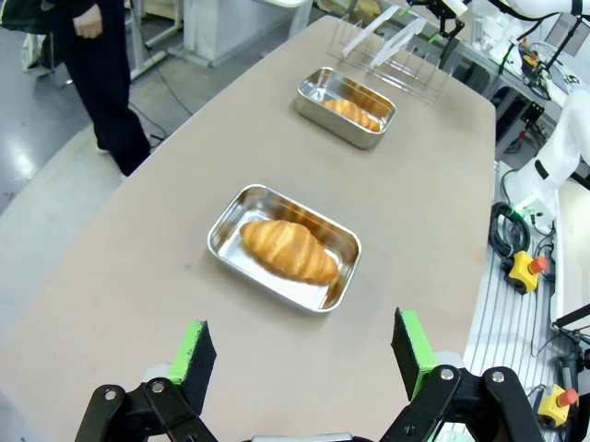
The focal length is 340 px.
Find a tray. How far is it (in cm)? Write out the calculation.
Position in the image: (256, 203)
Endpoints: (221, 215), (348, 281)
Size in the image = sqrt((348 - 221)^2 + (281 - 215)^2) = 143 px
Actual size: about 19.3 cm
Depth = focal length * actual size / size in the image = 340 * 19.3 / 143 = 45.9 cm
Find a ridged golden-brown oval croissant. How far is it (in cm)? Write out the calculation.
Position in the image: (283, 244)
Endpoints: (257, 221), (326, 283)
Size in the image = sqrt((326 - 257)^2 + (283 - 221)^2) = 93 px
Actual size: about 12.8 cm
Depth = focal length * actual size / size in the image = 340 * 12.8 / 93 = 46.8 cm
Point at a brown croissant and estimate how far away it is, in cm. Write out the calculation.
Position in the image: (345, 108)
Endpoints: (332, 100), (379, 126)
Size in the image = sqrt((379 - 332)^2 + (126 - 100)^2) = 54 px
Actual size: about 10.5 cm
Depth = focal length * actual size / size in the image = 340 * 10.5 / 54 = 66.1 cm
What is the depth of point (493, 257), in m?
0.741
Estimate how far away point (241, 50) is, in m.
2.151
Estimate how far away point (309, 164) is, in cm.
57.3
